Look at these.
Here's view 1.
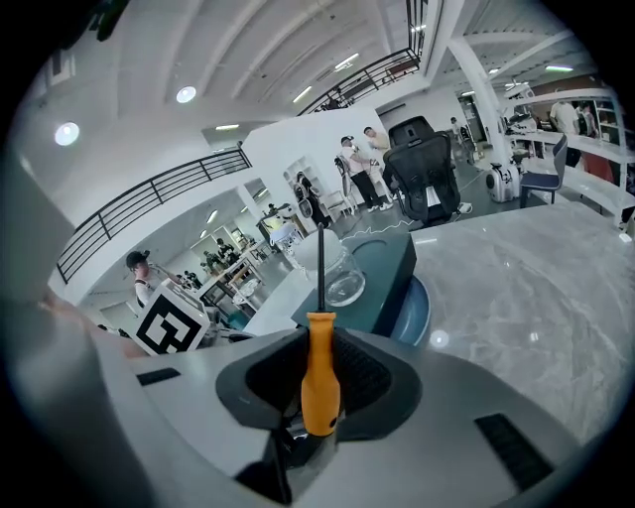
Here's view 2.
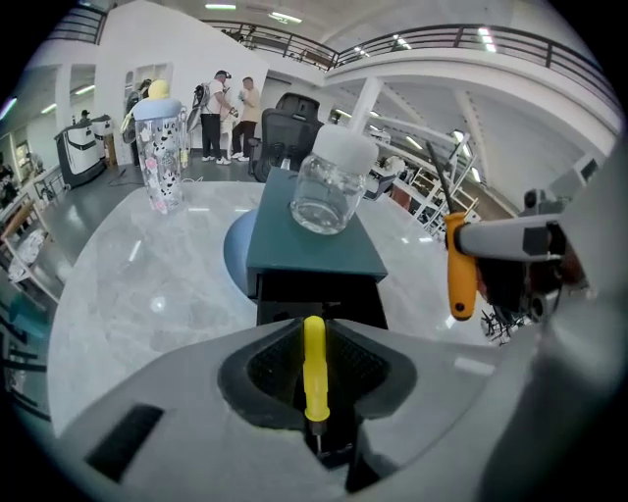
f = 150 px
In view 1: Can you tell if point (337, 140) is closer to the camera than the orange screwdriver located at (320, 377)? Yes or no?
No.
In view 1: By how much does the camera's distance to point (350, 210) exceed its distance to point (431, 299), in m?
It's 3.49 metres deeper.
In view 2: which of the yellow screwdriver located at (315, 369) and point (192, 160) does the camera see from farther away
Point (192, 160), it's more distant.
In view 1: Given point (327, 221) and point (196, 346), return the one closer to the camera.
The nearer one is point (196, 346).
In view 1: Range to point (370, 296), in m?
0.21 metres.
